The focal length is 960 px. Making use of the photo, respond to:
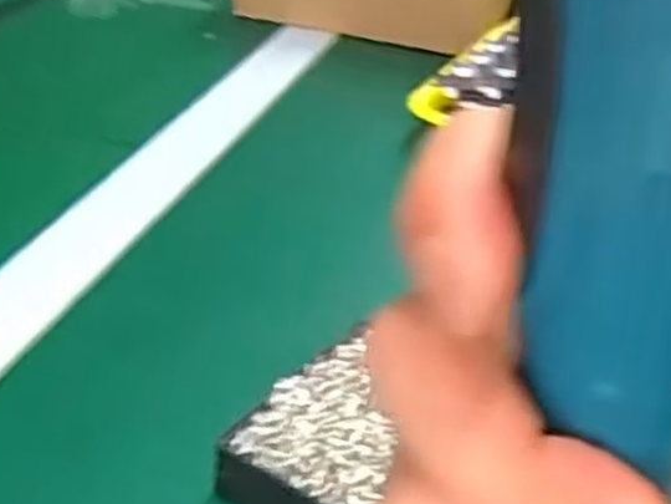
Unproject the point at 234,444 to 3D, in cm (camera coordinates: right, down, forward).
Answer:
(-3.4, 6.5, 33.6)

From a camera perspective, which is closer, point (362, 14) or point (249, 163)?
point (249, 163)

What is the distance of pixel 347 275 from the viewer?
0.530 metres

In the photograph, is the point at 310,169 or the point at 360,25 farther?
the point at 360,25

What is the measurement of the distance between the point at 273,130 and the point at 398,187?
3.19 inches

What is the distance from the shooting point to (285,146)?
0.556 m

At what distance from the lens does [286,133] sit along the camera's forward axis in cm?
55.9

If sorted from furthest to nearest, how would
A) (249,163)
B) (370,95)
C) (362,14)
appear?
(362,14) > (370,95) > (249,163)

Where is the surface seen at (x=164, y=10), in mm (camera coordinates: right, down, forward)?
(-156, -222, 895)

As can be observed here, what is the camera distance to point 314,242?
1.749 feet

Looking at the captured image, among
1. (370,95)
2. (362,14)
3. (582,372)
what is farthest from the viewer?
(362,14)

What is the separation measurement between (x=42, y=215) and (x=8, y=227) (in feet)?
0.111

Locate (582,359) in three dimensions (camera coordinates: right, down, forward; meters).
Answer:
(0.037, 0.016, 0.141)

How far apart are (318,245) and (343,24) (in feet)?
0.841

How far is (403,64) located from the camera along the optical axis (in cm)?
65.5

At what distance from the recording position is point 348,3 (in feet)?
2.301

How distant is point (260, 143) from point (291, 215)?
0.046m

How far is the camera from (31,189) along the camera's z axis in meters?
0.912

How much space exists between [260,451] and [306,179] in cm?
24.4

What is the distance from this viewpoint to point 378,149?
58.1 centimetres

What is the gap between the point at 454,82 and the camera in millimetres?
561

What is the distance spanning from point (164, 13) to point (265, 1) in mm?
195
